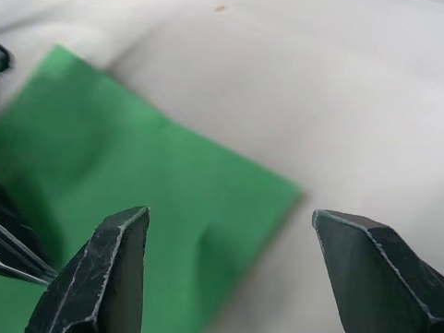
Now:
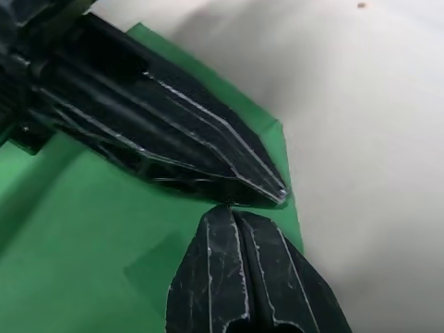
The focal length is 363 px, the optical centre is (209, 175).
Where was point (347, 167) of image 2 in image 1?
[208, 127]
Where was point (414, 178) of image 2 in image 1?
[254, 127]
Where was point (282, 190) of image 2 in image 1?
moved
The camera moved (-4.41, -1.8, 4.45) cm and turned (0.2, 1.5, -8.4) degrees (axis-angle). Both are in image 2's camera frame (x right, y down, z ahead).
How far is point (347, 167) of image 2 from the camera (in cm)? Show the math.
In image 1: (208, 127)
Lens distortion: small
Without the rotation = (208, 127) rotated by (-0.2, -1.5, 8.4) degrees = (205, 128)
Parallax in x = 205 − 347 = -142 px
Pixels from centre = 205 − 209 = -4 px
Depth = (focal length × move right − pixels from centre × move ahead) / parallax = (363 × (-4.41) − (-4) × 4.45) / (-142) = (-1600.83 − (-17.8)) / (-142) = -1583.03 / (-142) = 11.1 cm
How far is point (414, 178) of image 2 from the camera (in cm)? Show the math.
In image 1: (254, 127)
Lens distortion: small
Without the rotation = (254, 127) rotated by (-0.2, -1.5, 8.4) degrees = (251, 135)
Parallax in x = 251 − 414 = -163 px
Pixels from centre = 251 − 209 = 42 px
Depth = (focal length × move right − pixels from centre × move ahead) / parallax = (363 × (-4.41) − 42 × 4.45) / (-163) = (-1600.83 − 186.9) / (-163) = -1787.73 / (-163) = 11.0 cm
